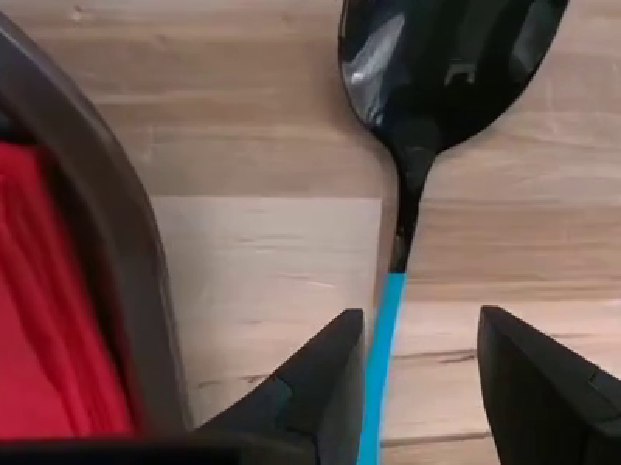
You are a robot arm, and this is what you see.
Q1. Assess if pixel (123,334) is at a larger distance from the camera than pixel (129,420). Reply YES or NO.
A1. NO

Q2. Assess if pixel (163,233) is at a larger distance from the camera than pixel (97,206). Reply YES or NO.
A2. YES

Q3. Assess if pixel (201,327) is at a larger distance from the camera than pixel (219,75). Reply YES or NO.
A3. YES

Q4. Find the distance between pixel (97,206) and pixel (129,420).
A4. 0.067 m

Q5. Quick one: depth of pixel (433,203)?
A5. 0.129 m

Q6. What distance separates pixel (201,327) from pixel (123,334)?
A6. 0.028 m

